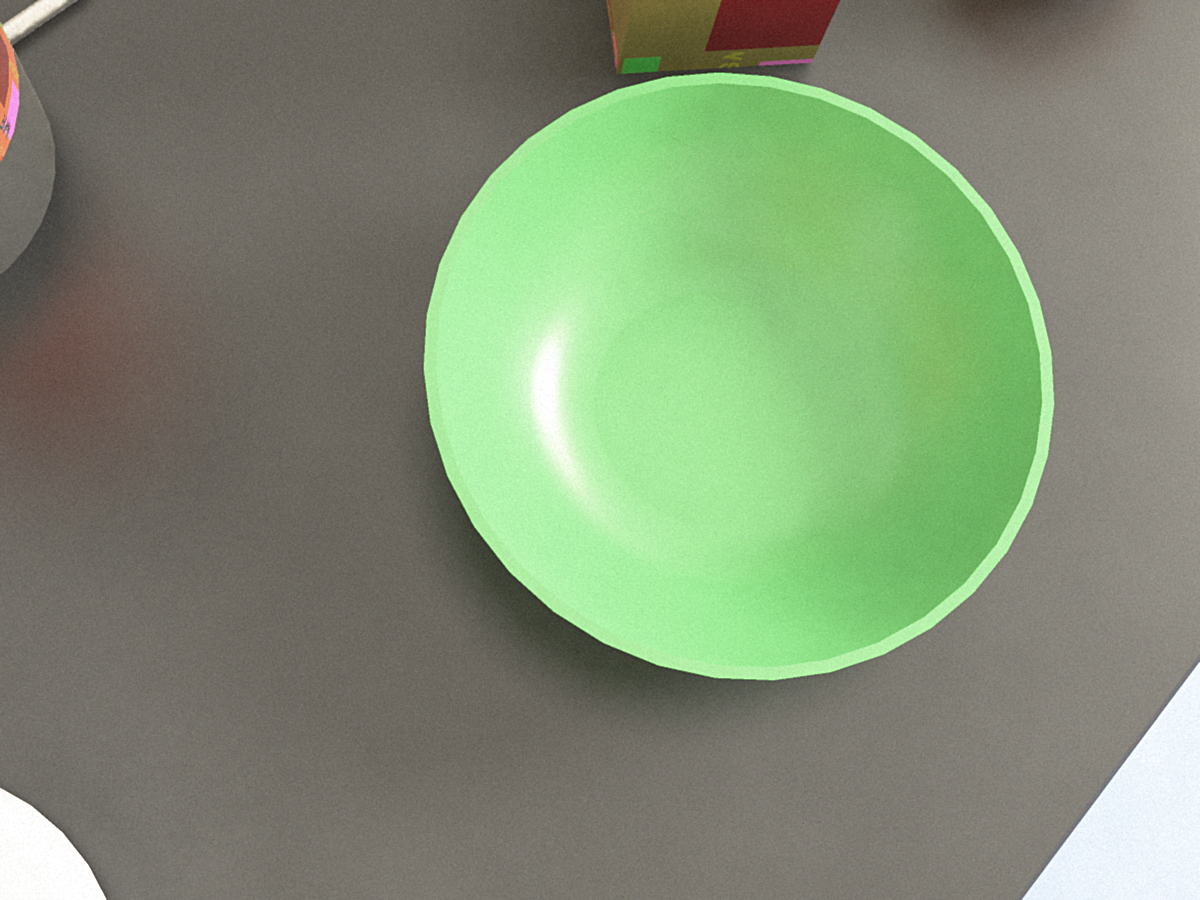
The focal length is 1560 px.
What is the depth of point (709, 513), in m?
0.420
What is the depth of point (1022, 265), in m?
0.405
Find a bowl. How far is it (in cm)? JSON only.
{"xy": [738, 376], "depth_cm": 43.1}
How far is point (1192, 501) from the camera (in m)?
0.439
